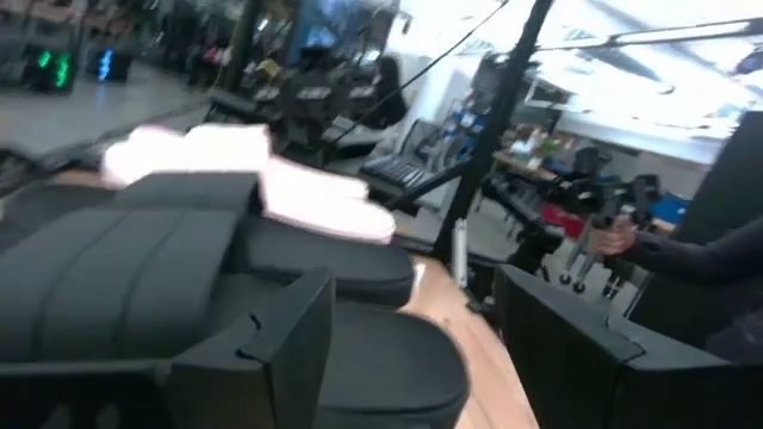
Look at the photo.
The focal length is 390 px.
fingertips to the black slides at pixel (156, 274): 0.088 m
